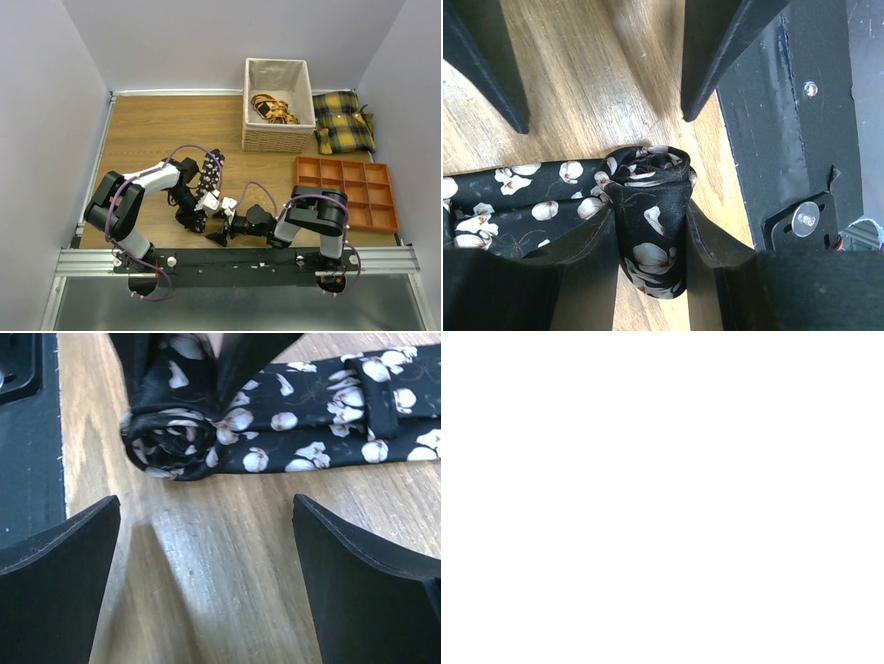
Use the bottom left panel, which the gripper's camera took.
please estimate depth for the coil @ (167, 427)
About 132 millimeters.
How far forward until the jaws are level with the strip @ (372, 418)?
About 29 millimeters.
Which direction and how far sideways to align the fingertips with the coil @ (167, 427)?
14 millimeters left.
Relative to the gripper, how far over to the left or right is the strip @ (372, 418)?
75 millimeters right.
